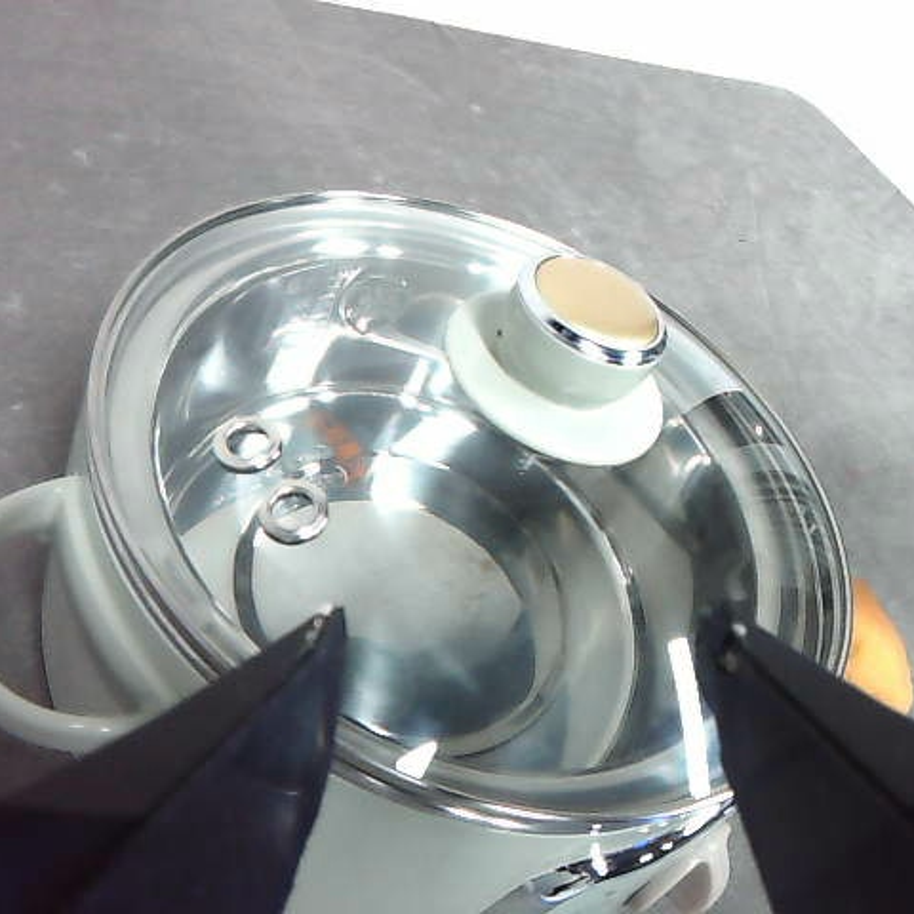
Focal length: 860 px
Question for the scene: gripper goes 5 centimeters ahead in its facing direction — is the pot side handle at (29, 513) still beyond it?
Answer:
yes
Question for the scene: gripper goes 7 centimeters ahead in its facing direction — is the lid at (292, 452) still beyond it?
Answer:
yes
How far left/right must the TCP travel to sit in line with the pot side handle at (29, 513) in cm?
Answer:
left by 12.4 centimeters
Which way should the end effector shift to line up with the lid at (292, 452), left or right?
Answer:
left
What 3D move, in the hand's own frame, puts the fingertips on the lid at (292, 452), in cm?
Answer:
left by 8.4 centimeters, down by 3.5 centimeters and forward by 17.8 centimeters
